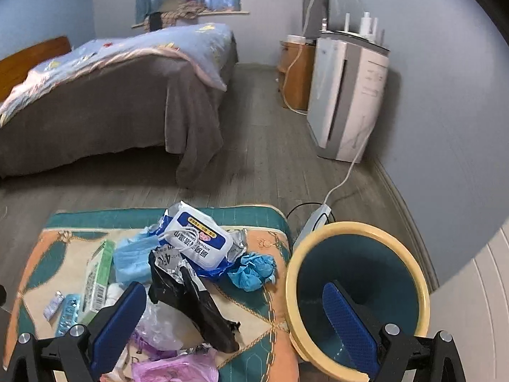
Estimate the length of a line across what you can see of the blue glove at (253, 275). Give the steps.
True size ≈ 5.0 cm
Opposite edges: (245, 254), (259, 289)
Apparent size = sqrt((259 - 245)^2 + (289 - 254)^2) = 38 px
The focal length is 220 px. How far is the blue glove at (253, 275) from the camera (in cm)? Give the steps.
Distance from the camera = focal length * true size / apparent size = 220 * 5.0 / 38 = 28.9 cm
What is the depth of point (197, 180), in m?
0.818
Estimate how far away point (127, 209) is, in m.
0.390
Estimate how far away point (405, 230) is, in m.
0.625
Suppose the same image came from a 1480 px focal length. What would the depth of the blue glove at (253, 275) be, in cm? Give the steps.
Distance from the camera = focal length * true size / apparent size = 1480 * 5.0 / 38 = 194.7 cm
